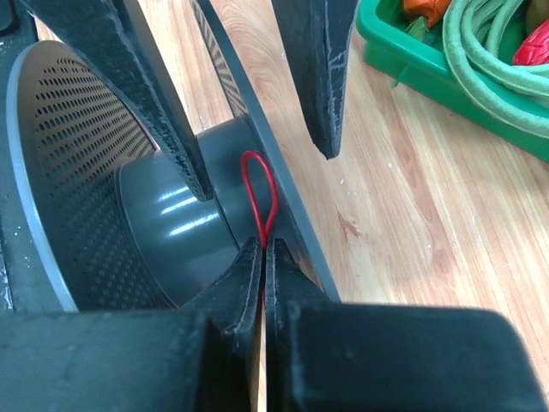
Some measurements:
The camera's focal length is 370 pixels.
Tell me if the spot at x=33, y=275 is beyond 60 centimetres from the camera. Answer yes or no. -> no
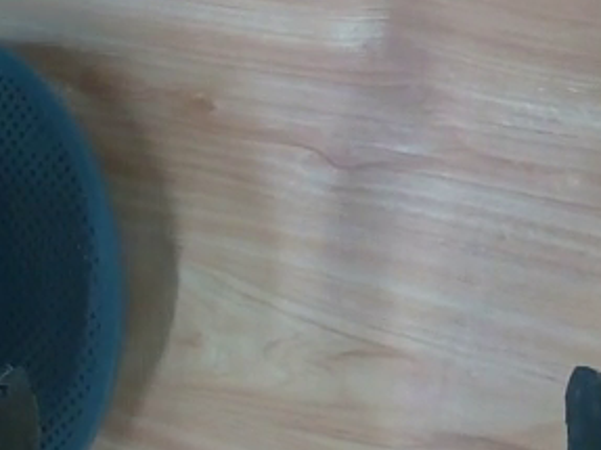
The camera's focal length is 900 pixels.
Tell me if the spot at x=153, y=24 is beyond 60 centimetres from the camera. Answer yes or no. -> no
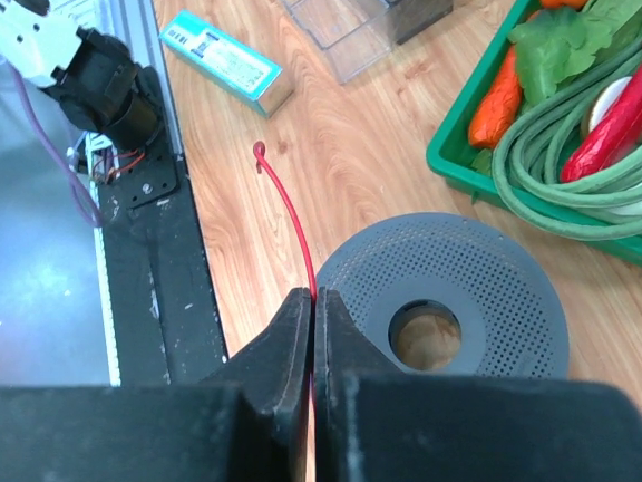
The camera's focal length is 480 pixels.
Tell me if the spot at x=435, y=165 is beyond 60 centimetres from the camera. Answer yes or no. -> no
